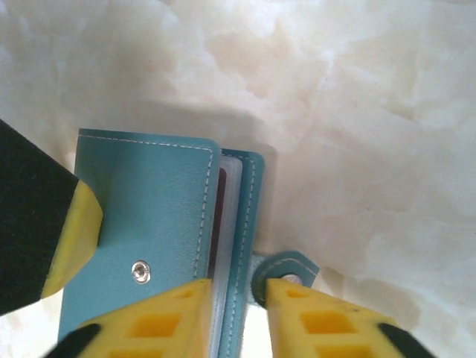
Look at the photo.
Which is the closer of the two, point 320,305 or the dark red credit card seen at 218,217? point 320,305
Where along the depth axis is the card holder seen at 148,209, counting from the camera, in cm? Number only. 11.0
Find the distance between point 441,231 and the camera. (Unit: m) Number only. 0.108
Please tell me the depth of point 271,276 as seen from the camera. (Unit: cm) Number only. 11.2
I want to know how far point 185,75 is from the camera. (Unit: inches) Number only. 5.0
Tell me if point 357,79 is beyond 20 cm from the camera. no
